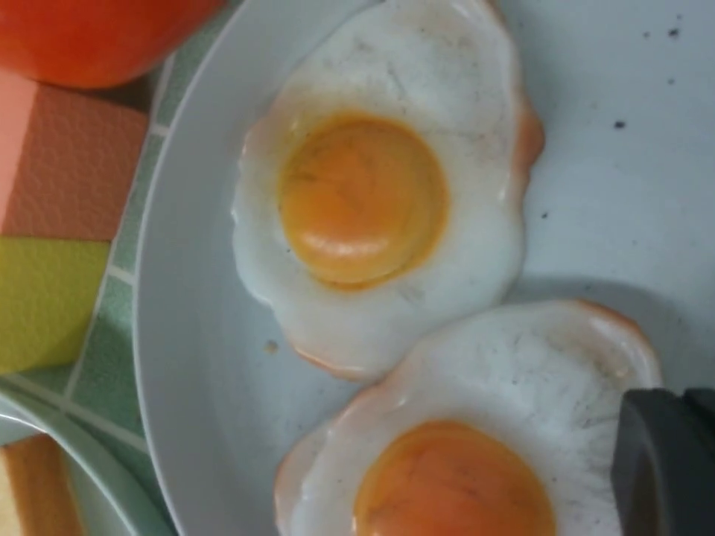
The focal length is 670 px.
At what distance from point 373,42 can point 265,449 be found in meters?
0.099

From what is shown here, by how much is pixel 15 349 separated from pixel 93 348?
0.021 meters

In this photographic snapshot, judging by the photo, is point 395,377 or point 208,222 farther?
point 208,222

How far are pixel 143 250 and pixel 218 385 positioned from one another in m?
0.038

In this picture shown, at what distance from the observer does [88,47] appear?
0.462 ft

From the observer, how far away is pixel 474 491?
13.3cm

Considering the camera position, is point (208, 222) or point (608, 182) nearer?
point (608, 182)

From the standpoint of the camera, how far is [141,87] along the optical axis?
0.185m

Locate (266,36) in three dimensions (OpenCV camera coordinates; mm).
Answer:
(-21, -54, 161)

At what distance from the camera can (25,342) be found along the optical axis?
0.580 ft

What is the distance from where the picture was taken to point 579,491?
0.134 meters

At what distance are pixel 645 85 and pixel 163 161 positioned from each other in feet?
0.364

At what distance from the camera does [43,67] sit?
0.145m

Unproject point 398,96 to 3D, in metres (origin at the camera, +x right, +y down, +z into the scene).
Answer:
(0.009, -0.039, 0.153)

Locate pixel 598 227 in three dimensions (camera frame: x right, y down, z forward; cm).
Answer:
(5.1, -0.9, 14.1)

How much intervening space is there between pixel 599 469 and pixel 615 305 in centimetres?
3.4

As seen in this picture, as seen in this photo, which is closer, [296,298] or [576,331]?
[576,331]

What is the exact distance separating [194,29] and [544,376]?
0.109m

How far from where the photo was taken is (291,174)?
16.2 cm

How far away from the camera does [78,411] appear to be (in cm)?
19.1

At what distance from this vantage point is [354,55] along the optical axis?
6.18 inches
